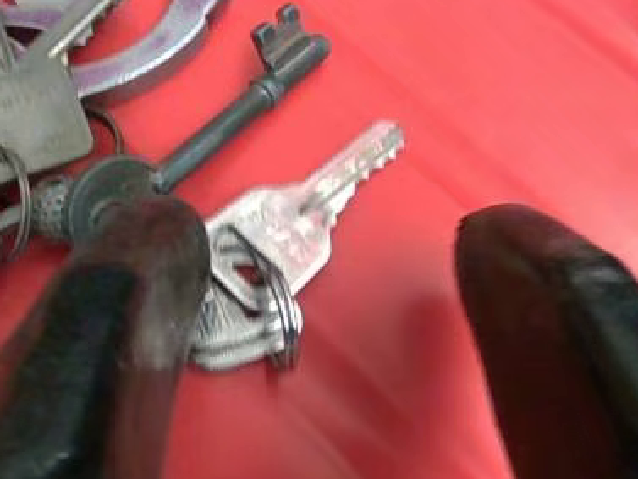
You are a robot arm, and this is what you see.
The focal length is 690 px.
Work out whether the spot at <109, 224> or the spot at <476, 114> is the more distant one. Ranking the spot at <109, 224> and the spot at <476, 114> by depth, the farther comes out as the spot at <476, 114>.
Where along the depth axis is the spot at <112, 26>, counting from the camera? The depth at the spot at <112, 26> is 13.8 centimeters.
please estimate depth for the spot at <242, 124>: The distance between the camera and the spot at <242, 124> comes out to 12.5 centimeters.
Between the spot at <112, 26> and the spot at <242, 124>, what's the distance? The Euclidean distance from the spot at <112, 26> to the spot at <242, 124> measures 3.8 centimeters.
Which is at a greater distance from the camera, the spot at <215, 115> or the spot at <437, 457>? Out of the spot at <215, 115> and the spot at <437, 457>, the one further from the camera is the spot at <215, 115>.
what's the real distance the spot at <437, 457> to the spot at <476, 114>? A string stretched from the spot at <437, 457> to the spot at <476, 114> would measure 6.9 centimeters.
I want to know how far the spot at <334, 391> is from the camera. In camera coordinates, the spot at <334, 391> has a depth of 10.8 centimeters.
